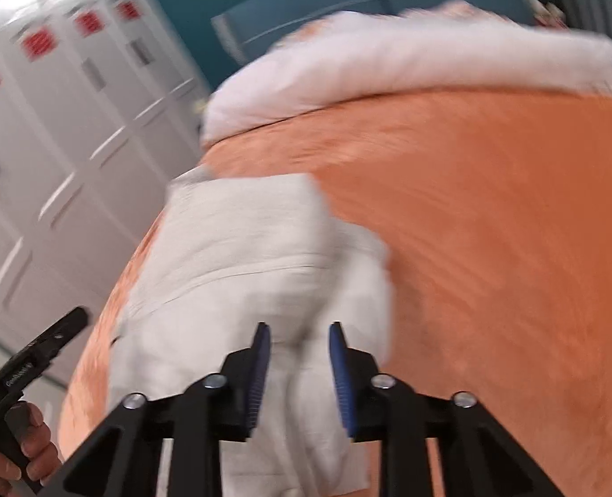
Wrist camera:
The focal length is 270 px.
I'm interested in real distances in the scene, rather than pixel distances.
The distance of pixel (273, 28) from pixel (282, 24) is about 59 mm.
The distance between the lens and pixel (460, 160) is 377 mm.
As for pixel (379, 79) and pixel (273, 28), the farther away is pixel (273, 28).
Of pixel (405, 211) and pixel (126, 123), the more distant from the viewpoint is pixel (126, 123).
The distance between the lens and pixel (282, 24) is 1110 mm.
